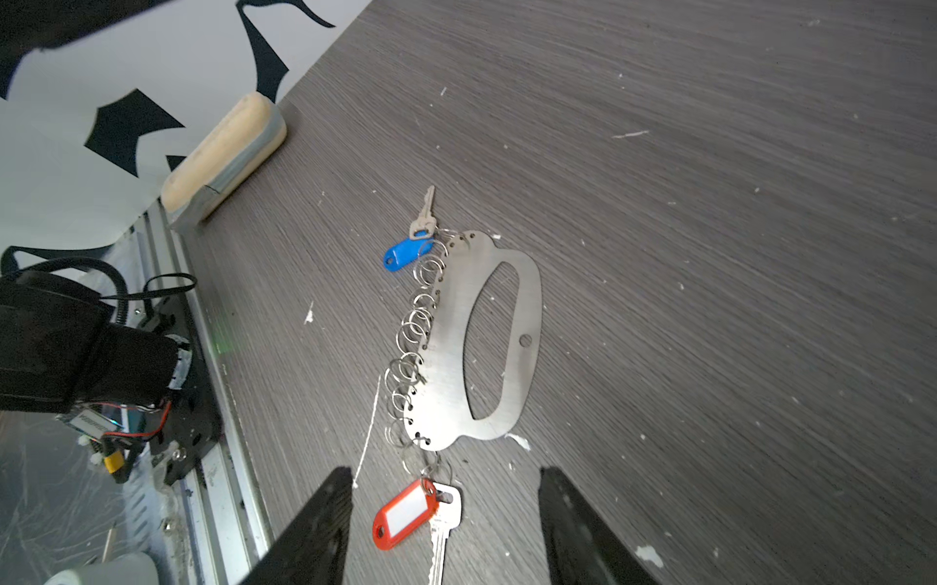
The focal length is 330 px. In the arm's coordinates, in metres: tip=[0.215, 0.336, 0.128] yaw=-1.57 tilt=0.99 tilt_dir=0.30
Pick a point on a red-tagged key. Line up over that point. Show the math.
Red-tagged key: pixel (405, 511)
Going straight down, the gripper lands at: (523, 473)
Gap right in the picture ~ -0.075 m
Gap up in the picture ~ -0.019 m
Picture right, in the arm's axes = (cos(yaw), sin(yaw)) = (cos(-1.57), sin(-1.57)) = (0.001, -1.000)
Picture up, in the arm's axes = (-sin(yaw), cos(yaw)) = (1.000, 0.001)
Move = gap right * picture right + gap up * picture up = -0.075 * (0.001, -1.000) + (-0.019) * (1.000, 0.001) = (-0.019, 0.075) m
New position = tip + move = (0.215, 0.336) + (-0.019, 0.075) = (0.196, 0.411) m
Distance to move = sqrt((-0.019)**2 + 0.075**2) = 0.077 m
Lined up before moving (within 0.02 m)? 0.077 >= 0.02, so no
